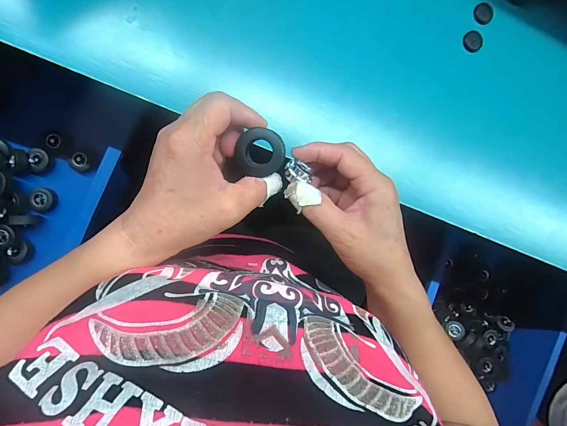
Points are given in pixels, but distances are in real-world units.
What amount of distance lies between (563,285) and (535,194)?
38.6 cm

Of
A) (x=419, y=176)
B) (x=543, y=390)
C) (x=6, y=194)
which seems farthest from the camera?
(x=543, y=390)

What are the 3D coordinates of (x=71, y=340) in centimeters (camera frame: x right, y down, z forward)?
(-10.9, 6.5, 15.8)

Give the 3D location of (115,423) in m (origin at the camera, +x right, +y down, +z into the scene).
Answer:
(-0.069, 0.087, 0.127)

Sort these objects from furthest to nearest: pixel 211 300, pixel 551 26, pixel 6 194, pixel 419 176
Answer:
pixel 6 194 → pixel 551 26 → pixel 419 176 → pixel 211 300

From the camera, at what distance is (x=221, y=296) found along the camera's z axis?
0.209 meters

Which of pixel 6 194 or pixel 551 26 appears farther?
pixel 6 194

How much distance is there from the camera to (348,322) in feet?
0.743

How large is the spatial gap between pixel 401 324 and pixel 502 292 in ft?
1.708

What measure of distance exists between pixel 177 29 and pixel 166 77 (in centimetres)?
4.5

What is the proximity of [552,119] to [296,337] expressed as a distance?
432mm

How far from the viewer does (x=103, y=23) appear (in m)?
0.274

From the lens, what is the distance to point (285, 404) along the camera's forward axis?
0.154 m

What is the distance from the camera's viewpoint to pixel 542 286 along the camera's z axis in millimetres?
615

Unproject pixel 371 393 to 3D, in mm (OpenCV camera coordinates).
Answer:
(50, 103, 176)

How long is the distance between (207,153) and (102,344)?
0.126m

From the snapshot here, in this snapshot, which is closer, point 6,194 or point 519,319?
point 6,194

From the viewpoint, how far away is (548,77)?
38.4 centimetres

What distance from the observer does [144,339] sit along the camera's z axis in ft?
0.532

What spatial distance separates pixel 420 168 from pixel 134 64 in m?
0.298

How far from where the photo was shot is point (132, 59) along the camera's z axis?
10.84 inches

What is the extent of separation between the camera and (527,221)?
34.7 cm

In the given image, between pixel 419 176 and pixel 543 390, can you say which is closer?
pixel 419 176
